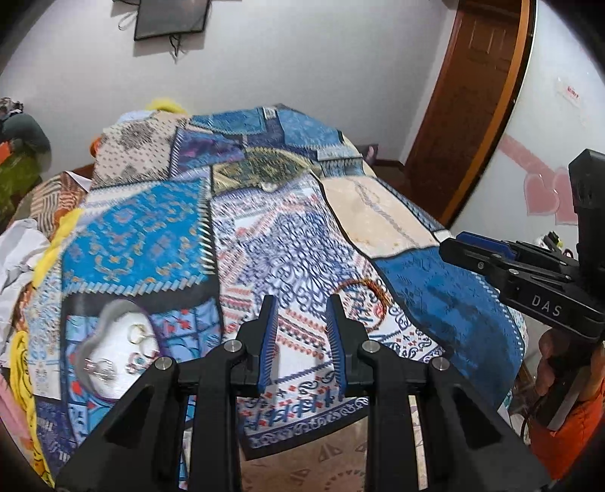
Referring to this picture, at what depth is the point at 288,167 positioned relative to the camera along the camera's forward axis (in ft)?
1.576

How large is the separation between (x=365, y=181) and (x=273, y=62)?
3.969 ft

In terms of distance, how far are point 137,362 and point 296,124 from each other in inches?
29.74

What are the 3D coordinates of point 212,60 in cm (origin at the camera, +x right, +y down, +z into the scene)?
(-51.3, -103.8, 92.9)

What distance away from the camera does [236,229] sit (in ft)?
0.944

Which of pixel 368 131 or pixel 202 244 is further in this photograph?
pixel 368 131

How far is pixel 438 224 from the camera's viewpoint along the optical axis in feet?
1.230

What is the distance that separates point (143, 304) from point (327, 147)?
63.5 centimetres

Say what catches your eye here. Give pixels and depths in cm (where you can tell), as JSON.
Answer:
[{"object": "bangle", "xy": [373, 293]}, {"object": "bedspread", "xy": [151, 235], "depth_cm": 25.0}, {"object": "jewelry dish", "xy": [113, 352]}]

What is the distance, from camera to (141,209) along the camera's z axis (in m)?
0.281

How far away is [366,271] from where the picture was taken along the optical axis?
0.231 m

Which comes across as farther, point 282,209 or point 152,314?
point 282,209

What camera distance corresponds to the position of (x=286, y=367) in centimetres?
15.4

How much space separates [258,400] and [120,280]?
202 mm

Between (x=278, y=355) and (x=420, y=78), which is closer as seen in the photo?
(x=278, y=355)

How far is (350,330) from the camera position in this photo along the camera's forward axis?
0.090m

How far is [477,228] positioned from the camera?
3.229 feet

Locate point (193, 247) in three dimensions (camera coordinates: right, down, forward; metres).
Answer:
(-0.131, 0.003, 0.257)
